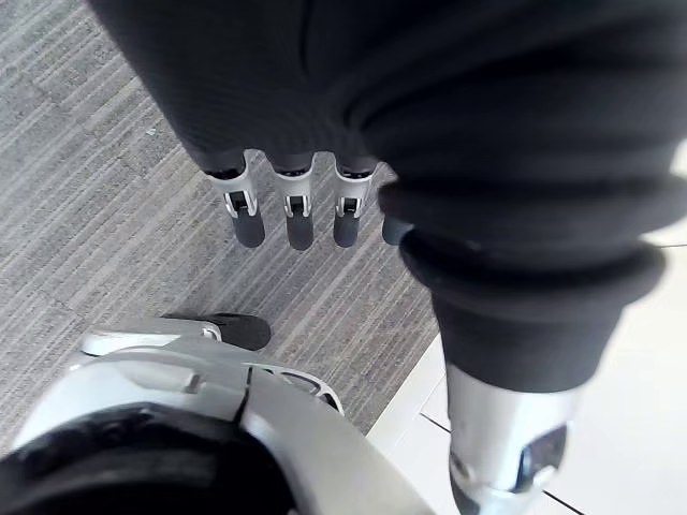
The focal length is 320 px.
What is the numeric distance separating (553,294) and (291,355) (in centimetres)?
59.5

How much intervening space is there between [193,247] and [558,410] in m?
0.572

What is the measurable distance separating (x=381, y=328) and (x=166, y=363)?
589 millimetres

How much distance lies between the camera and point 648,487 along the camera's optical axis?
32.4 cm

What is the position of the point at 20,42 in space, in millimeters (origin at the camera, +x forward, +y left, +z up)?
(445, 473, 319)

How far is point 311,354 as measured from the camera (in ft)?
2.043

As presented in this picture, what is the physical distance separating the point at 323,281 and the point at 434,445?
0.344 metres

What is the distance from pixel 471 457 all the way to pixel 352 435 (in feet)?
0.114

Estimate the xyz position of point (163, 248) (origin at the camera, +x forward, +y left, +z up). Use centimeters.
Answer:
(52.4, 30.5, 3.0)

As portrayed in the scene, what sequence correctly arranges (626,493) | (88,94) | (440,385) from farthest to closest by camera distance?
(440,385) > (88,94) > (626,493)

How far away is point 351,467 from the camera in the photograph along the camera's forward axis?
0.081 metres

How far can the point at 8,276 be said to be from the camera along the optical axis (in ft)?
1.478

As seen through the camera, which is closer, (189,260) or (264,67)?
(264,67)

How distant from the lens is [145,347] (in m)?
0.119

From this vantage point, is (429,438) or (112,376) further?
(429,438)

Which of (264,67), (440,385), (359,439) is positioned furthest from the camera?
(440,385)

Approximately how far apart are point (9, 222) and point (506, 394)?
649mm

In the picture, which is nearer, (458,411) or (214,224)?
(458,411)

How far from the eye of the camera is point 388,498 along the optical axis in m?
0.078

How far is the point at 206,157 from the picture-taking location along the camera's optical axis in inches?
4.00

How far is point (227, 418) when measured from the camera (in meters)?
0.086

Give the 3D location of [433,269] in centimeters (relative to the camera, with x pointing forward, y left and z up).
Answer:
(6.7, -1.7, -0.1)

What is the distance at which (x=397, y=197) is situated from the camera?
0.223ft
